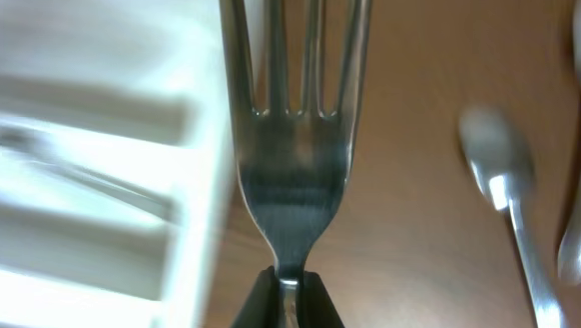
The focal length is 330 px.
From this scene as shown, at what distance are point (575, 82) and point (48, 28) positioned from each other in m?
0.41

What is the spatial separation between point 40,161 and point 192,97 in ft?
0.45

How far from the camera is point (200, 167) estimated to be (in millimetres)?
254

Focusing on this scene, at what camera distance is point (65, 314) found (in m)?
0.26

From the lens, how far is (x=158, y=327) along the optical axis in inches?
10.16

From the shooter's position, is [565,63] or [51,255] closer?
[565,63]

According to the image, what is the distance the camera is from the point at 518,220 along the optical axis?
24.0 cm

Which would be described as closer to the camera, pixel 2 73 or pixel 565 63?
pixel 565 63

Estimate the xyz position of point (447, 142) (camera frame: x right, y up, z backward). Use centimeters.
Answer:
(11.7, 1.6, -24.2)

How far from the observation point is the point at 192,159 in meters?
0.25

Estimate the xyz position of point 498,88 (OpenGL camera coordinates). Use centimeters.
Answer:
(15.3, 5.6, -23.9)

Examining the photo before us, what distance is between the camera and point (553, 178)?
9.36 inches

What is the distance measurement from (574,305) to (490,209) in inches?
3.67

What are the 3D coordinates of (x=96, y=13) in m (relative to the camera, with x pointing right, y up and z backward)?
(-0.155, 0.120, -0.255)

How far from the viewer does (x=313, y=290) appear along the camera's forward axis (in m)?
0.08

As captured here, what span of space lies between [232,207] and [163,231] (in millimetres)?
60

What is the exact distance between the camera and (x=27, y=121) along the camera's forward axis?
260 millimetres

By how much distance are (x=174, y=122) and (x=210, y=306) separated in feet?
0.49

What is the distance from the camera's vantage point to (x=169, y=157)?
0.26 metres

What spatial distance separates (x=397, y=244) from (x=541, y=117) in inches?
5.51
